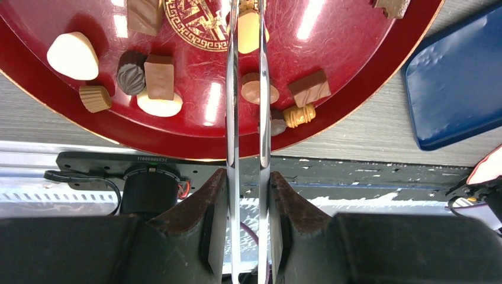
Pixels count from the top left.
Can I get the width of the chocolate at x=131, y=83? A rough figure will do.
2 centimeters
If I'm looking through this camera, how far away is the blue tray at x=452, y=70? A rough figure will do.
25 centimeters
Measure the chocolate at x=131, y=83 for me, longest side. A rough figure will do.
3 centimeters
